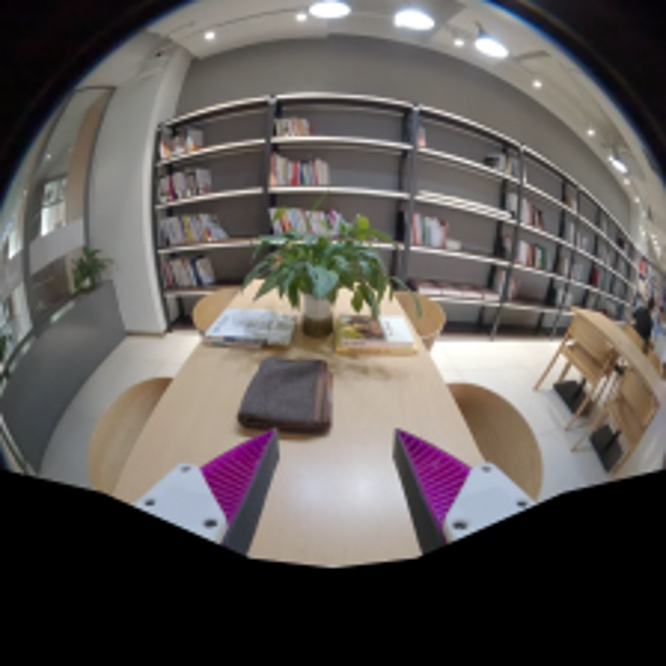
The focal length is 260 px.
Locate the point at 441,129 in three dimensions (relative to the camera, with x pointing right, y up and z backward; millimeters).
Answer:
(944, 1774, -1583)

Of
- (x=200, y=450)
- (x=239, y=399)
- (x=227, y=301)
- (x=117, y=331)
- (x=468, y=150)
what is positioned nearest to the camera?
(x=200, y=450)

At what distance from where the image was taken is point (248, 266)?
7.328ft

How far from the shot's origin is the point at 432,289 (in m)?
2.098

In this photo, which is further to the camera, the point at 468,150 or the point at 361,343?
the point at 468,150

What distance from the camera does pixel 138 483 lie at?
29.9cm

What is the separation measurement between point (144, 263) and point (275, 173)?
54.18 inches

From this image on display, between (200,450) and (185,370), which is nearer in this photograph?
(200,450)

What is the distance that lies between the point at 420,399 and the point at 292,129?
2.049 meters

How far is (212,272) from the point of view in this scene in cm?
217.5

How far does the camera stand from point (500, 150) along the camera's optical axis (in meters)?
1.603

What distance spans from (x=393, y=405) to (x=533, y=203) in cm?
276.5

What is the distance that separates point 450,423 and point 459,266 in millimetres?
2207

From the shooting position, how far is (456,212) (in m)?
1.982

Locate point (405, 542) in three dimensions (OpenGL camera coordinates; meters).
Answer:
(0.105, -0.305, -0.269)

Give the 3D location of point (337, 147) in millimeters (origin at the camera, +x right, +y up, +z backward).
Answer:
(31, 1483, -1701)

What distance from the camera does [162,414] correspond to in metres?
0.458

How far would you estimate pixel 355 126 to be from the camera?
1.618m

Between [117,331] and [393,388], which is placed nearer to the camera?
[393,388]

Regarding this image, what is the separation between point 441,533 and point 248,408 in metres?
0.444

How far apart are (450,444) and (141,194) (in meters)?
2.544

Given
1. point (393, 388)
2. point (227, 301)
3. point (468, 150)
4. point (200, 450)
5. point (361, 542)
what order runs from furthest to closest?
point (468, 150), point (227, 301), point (393, 388), point (200, 450), point (361, 542)

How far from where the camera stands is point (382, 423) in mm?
490
